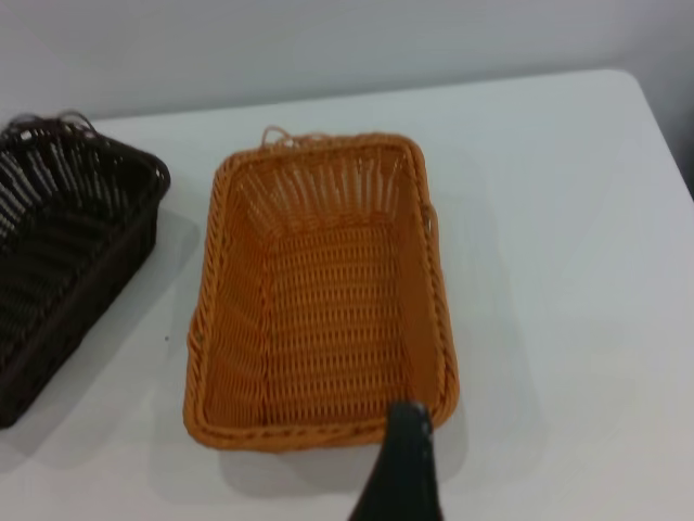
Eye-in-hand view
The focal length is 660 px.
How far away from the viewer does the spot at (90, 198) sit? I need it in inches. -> 28.5
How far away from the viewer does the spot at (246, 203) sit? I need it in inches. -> 25.4
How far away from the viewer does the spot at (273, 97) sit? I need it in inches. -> 33.0
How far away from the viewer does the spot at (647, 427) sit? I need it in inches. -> 20.4
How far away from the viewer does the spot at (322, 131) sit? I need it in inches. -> 30.7
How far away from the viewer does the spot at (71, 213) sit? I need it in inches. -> 28.8
